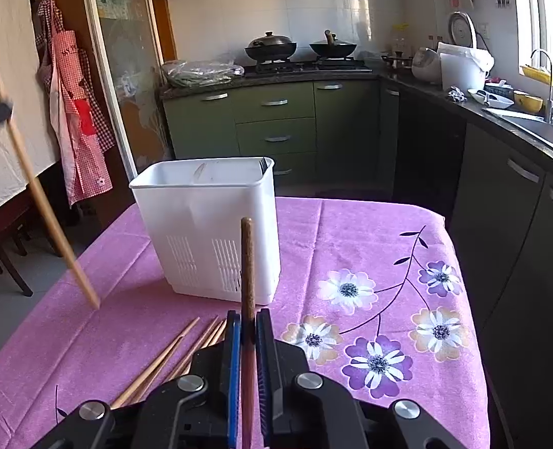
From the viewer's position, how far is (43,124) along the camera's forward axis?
40.31 inches

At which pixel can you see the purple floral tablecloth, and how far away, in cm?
[373, 242], 44.0 cm

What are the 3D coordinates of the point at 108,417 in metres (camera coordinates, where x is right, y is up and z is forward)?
(-0.040, -0.047, 0.059)

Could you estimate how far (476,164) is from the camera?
881 mm

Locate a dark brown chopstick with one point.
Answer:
[247, 267]

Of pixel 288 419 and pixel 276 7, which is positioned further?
pixel 276 7

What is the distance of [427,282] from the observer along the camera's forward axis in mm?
363

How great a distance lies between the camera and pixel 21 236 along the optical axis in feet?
6.427

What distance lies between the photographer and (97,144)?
1.161 meters

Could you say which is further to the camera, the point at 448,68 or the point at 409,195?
the point at 409,195

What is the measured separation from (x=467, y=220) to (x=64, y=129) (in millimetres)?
1615

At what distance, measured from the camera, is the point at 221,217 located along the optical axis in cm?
29.1

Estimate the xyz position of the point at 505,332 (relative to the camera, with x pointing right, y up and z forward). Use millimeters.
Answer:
(717, -308, 733)

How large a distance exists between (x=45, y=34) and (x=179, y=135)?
1.020 meters

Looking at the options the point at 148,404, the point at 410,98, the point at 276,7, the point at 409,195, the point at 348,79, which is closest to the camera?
the point at 148,404

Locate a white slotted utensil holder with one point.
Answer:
(195, 216)

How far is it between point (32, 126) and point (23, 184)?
27.9 centimetres

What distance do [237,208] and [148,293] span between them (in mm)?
200

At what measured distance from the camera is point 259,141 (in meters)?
1.844

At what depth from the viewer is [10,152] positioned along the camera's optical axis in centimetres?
79.6
